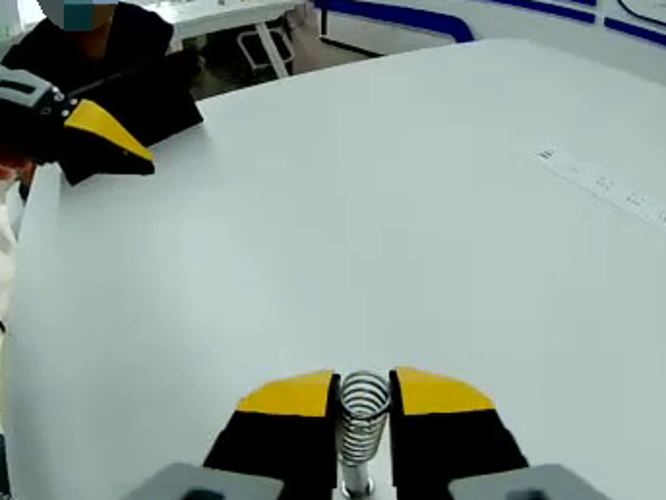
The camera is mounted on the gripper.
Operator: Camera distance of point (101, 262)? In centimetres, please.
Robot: 34.0 cm
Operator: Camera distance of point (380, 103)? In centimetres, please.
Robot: 57.7 cm
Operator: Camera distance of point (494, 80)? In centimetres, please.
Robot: 65.2 cm
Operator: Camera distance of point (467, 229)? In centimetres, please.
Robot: 34.2 cm
